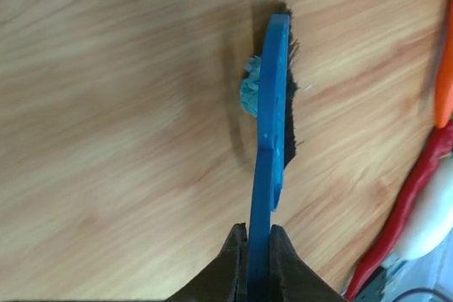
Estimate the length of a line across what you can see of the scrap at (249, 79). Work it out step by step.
Actual span ≈ 3.1 cm
Endpoints: (248, 113), (251, 57)
Apparent span = sqrt((251 - 248)^2 + (113 - 57)^2) = 56 px
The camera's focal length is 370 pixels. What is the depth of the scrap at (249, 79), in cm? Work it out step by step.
Depth = focal length * actual span / apparent span = 370 * 3.1 / 56 = 20.5 cm
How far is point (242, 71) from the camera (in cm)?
20.4
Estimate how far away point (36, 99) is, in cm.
14.4
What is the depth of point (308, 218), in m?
0.31
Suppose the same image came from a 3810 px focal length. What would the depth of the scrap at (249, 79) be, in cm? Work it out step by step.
Depth = focal length * actual span / apparent span = 3810 * 3.1 / 56 = 210.9 cm
